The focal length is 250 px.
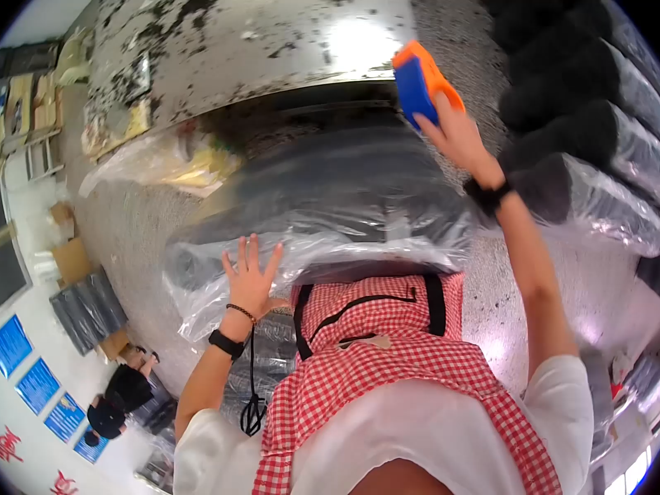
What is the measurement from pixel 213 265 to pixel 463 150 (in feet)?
1.619

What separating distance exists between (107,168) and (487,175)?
36.37 inches

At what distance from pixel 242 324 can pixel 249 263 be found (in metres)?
0.114

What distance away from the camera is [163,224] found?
1.550 metres

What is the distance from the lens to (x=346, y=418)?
0.595 ft

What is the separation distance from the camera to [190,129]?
2.508ft

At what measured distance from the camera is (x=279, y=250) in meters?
0.457

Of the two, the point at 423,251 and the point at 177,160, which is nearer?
the point at 423,251

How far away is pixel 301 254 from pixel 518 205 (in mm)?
378

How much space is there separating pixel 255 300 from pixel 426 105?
0.417m

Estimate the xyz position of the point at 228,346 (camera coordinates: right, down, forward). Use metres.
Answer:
(-0.166, 0.162, 0.369)

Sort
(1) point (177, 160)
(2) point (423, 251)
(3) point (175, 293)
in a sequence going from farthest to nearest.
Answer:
1. (1) point (177, 160)
2. (3) point (175, 293)
3. (2) point (423, 251)

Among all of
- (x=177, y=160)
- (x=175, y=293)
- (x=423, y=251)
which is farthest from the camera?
(x=177, y=160)

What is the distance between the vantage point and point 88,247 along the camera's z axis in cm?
188.6

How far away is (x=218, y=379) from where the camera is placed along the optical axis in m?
0.328

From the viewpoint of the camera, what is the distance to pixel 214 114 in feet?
3.792

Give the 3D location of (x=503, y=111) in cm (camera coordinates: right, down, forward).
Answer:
(86.2, -68.1, 90.4)

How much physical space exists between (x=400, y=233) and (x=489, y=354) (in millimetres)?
1837

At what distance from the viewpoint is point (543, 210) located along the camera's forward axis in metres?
0.499

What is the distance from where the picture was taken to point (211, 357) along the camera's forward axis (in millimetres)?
344

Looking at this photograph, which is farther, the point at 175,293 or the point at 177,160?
the point at 177,160

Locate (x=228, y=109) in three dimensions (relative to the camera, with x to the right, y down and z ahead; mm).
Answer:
(-531, -740, 1132)
